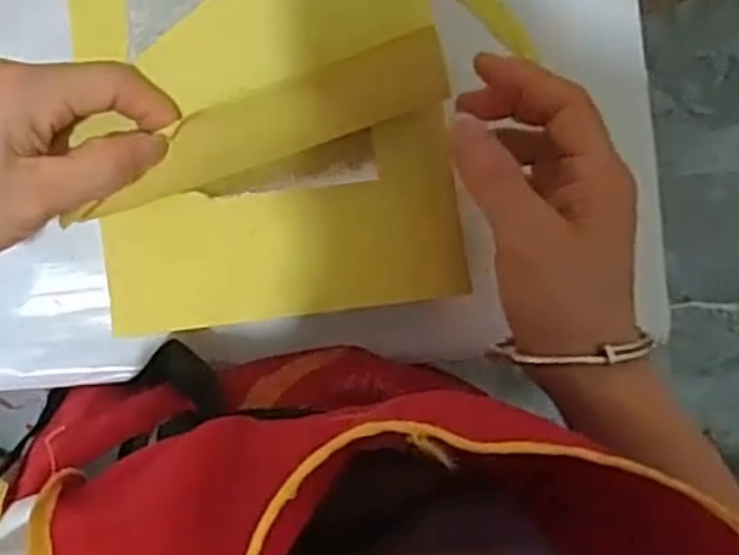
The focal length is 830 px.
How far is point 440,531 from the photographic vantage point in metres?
0.26

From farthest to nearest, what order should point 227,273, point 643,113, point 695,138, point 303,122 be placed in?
point 695,138 > point 643,113 > point 227,273 > point 303,122

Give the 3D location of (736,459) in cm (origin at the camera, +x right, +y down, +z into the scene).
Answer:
(53.0, 26.9, 141.6)

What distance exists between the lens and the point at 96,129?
303 millimetres

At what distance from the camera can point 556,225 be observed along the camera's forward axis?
320 mm

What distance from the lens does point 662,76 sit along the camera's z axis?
1455 mm

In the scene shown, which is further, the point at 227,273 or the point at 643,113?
the point at 643,113

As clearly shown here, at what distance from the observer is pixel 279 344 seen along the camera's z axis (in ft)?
1.36

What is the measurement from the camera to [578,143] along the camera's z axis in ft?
1.07

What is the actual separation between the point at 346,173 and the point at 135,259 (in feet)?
0.33

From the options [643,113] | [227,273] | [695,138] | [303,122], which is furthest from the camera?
[695,138]

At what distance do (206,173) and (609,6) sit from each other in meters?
0.24

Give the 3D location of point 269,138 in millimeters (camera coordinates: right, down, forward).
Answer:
(-41, -55, 321)

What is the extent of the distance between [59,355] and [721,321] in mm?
1273

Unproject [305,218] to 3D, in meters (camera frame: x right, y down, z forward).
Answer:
(-0.030, -0.026, 0.361)

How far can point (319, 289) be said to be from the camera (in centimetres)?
36.9

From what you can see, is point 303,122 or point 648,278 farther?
point 648,278

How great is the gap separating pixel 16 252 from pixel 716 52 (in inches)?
52.39

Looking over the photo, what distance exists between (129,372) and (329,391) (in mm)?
104

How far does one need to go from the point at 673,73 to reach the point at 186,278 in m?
1.28

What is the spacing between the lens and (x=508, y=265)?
32.4cm

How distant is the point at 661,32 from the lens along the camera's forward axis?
143.4 cm
